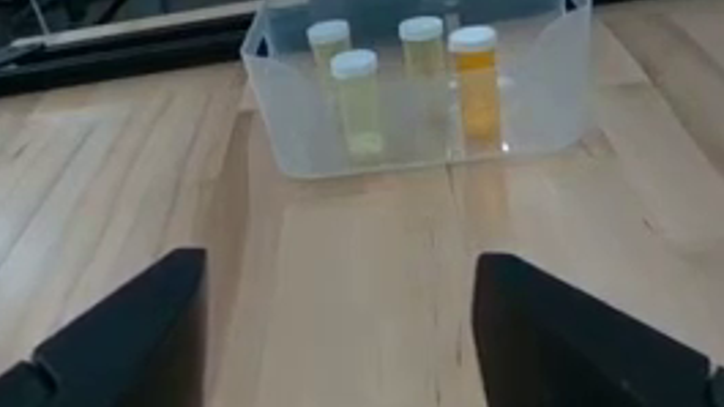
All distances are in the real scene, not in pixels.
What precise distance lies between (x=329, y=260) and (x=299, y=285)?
0.94 inches

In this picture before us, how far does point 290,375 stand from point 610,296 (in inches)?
5.55

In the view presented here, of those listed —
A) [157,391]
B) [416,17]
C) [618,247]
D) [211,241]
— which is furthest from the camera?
[416,17]

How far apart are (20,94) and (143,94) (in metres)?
0.133

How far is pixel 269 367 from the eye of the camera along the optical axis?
38.2 centimetres

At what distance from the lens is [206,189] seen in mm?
537

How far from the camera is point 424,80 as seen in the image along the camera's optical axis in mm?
491

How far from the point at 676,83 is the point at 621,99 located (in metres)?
0.039

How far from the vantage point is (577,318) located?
0.294 ft

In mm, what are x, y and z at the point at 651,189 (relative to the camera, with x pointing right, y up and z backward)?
(146, 8, -466)

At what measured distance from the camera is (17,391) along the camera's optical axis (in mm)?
68

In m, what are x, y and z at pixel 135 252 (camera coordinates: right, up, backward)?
(-0.125, -0.027, -0.481)

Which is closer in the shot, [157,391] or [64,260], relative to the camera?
[157,391]

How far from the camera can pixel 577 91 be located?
50.1 cm

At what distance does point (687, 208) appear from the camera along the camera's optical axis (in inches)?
17.58

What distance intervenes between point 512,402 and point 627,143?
1.452 ft

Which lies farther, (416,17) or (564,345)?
(416,17)

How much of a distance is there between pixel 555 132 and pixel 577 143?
0.019 m

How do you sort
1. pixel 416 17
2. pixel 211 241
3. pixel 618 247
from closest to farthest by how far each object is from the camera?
pixel 618 247
pixel 211 241
pixel 416 17

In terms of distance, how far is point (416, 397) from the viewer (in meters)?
0.356

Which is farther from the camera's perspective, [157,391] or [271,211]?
[271,211]

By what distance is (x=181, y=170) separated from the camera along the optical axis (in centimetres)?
56.7

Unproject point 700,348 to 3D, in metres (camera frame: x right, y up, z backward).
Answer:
(0.130, -0.055, -0.359)
